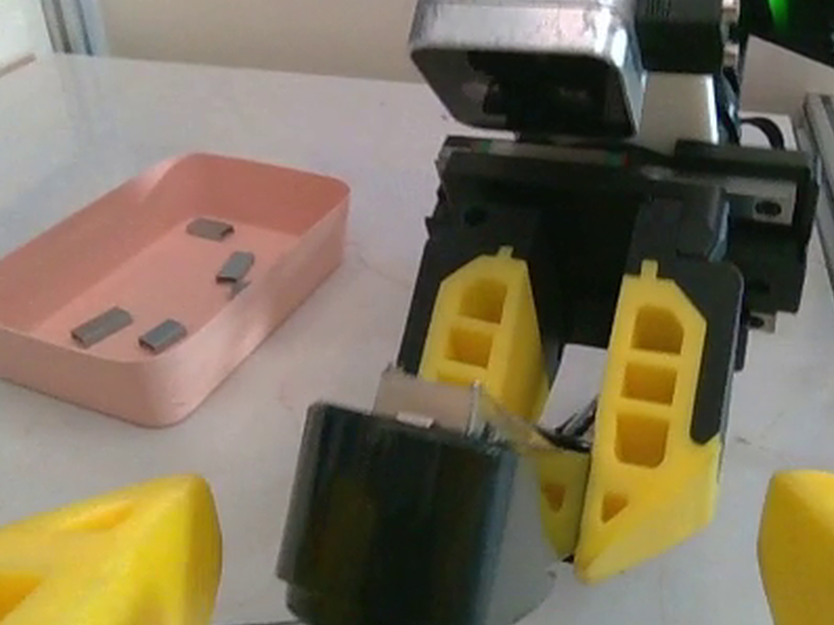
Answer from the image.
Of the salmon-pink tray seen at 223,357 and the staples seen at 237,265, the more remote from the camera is the staples.
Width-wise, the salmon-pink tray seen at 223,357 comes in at 194 mm.
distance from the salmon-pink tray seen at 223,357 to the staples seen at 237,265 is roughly 95 mm
